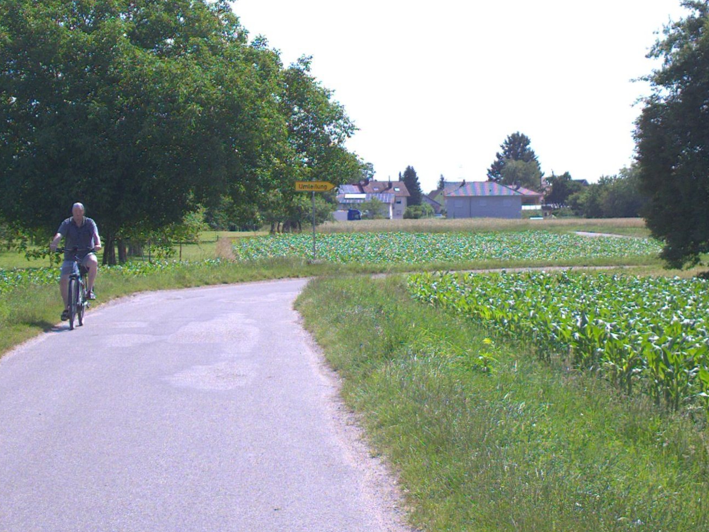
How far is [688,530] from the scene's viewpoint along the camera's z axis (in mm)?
7383

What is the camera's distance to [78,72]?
6510 cm

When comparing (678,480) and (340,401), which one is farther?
(340,401)

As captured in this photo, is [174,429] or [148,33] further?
[148,33]

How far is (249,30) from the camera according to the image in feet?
231

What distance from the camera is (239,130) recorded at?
211 ft

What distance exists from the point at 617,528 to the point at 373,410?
7.32 m

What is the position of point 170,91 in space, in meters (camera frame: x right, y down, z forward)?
(-6.23, -5.90, 63.33)

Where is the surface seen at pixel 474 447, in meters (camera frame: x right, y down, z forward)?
(0.70, 1.05, 10.94)

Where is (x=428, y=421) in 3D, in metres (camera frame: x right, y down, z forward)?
(0.50, 1.05, 12.73)

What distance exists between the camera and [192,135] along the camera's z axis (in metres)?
63.2

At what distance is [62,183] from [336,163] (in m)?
11.7

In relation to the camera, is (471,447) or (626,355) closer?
(471,447)

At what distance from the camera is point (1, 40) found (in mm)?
64498

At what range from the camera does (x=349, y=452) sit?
40.9ft

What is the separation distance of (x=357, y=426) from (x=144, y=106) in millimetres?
50848

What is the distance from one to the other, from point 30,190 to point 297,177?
9509 millimetres

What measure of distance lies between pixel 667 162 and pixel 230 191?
57.6 ft

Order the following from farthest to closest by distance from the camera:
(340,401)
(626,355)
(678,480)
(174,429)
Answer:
(626,355) > (340,401) > (174,429) > (678,480)

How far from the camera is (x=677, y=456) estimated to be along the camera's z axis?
11.9 meters

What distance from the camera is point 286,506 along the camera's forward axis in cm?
1006

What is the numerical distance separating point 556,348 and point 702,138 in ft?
109

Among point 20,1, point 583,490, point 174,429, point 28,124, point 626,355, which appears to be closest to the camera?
point 583,490
